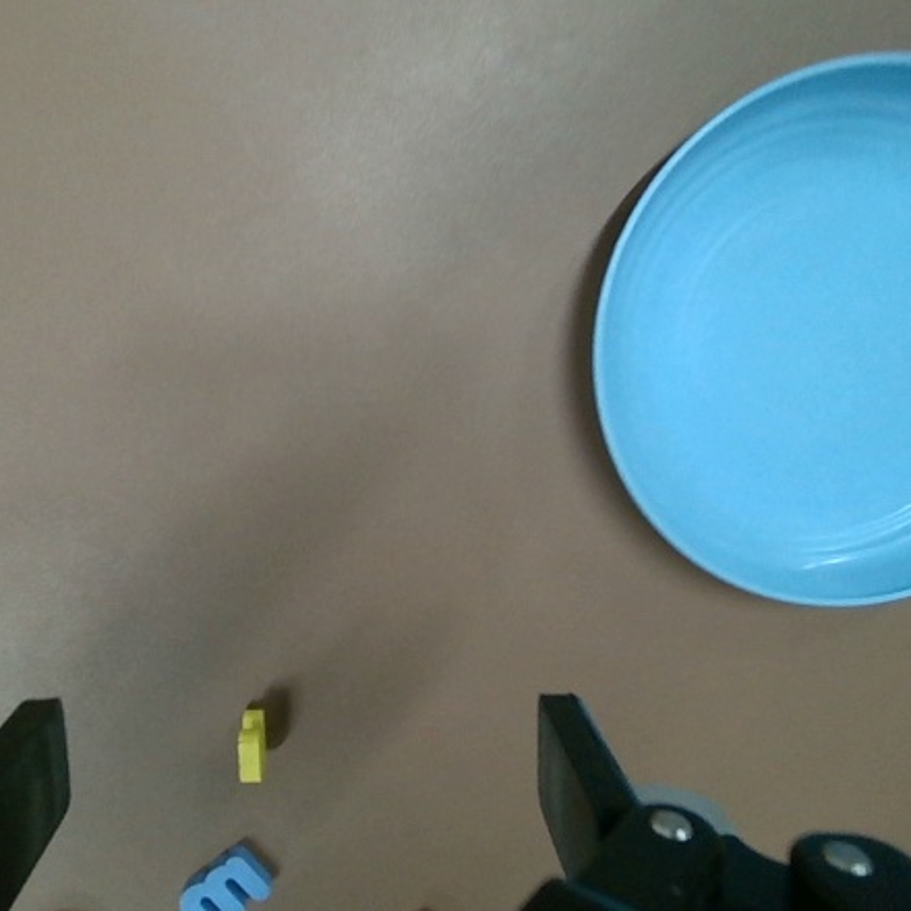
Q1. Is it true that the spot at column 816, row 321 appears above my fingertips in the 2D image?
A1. Yes.

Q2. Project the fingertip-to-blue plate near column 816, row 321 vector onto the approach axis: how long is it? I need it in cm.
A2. ~15.1 cm.

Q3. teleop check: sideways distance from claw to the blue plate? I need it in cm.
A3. Right by 18.9 cm.

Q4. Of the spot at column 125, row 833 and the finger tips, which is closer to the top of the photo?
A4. The finger tips.

